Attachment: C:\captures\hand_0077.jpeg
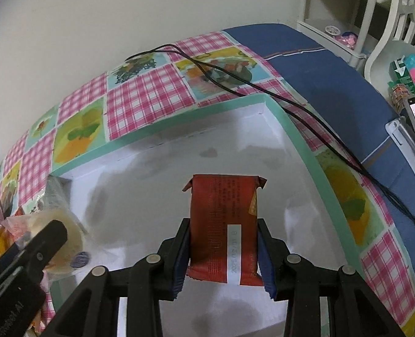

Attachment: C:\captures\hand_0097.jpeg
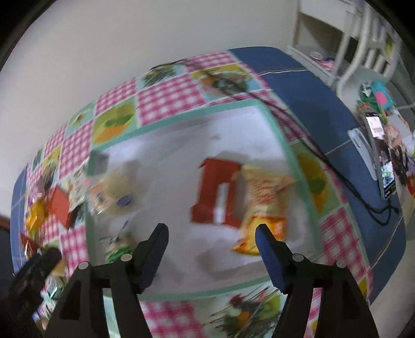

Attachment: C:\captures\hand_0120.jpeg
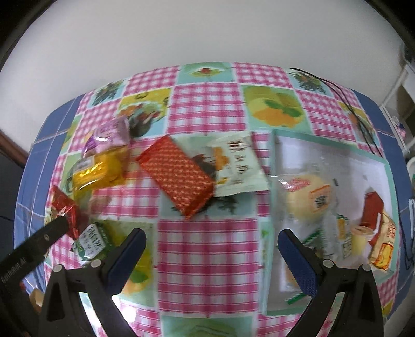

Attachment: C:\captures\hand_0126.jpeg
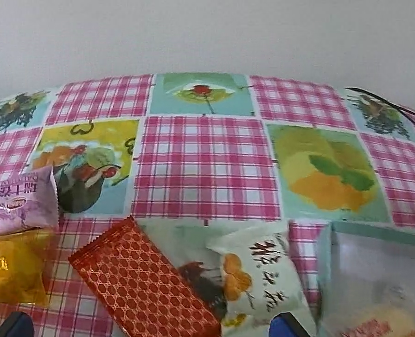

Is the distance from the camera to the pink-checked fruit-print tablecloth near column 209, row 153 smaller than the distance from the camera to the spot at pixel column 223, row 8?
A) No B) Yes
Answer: B)
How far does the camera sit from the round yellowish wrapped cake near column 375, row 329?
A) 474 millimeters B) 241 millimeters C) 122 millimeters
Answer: C)
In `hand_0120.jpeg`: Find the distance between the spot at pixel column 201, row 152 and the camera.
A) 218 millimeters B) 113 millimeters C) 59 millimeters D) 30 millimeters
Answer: A)
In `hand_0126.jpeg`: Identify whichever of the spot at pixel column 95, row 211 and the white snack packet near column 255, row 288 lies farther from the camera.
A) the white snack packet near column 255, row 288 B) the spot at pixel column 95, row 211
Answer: B)
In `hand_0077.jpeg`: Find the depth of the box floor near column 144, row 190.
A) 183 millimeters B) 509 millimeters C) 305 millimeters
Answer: A)
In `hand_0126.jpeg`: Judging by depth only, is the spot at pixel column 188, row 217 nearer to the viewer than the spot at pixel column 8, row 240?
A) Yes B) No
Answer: B)
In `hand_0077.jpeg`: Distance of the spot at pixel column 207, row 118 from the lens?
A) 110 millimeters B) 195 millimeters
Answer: B)
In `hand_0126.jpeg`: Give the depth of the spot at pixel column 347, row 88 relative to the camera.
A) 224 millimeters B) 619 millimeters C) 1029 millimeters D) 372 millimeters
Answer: D)
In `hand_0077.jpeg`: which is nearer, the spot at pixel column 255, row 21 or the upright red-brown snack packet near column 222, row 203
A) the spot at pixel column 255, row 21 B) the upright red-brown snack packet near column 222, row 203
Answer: B)
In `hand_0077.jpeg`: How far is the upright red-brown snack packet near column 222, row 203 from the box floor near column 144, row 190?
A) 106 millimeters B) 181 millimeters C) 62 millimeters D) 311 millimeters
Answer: A)
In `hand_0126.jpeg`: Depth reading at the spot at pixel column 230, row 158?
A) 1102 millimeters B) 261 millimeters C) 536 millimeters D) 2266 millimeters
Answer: B)
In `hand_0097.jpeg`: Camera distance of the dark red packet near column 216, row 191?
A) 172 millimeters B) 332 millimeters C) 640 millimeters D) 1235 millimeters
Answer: A)
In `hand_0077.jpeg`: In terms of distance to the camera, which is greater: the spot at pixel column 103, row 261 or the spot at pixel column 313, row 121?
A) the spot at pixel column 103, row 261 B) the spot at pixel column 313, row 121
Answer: B)
